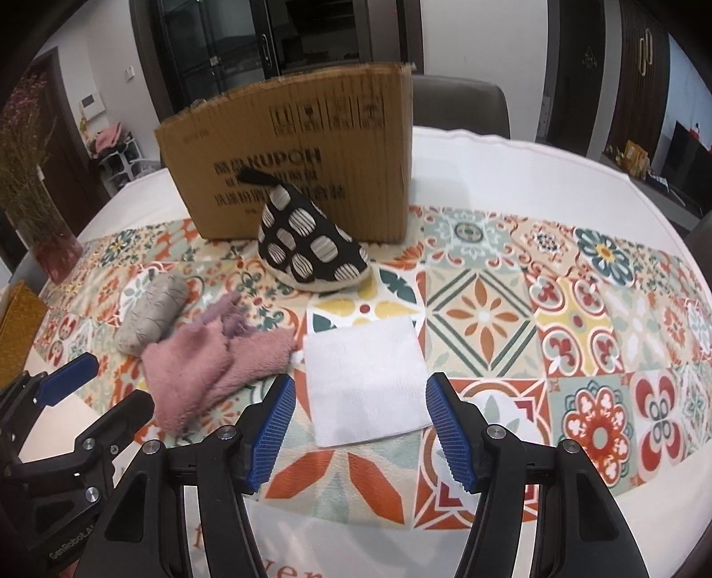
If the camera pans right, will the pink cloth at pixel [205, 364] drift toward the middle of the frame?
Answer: no
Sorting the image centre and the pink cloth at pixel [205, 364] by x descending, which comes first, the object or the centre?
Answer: the centre
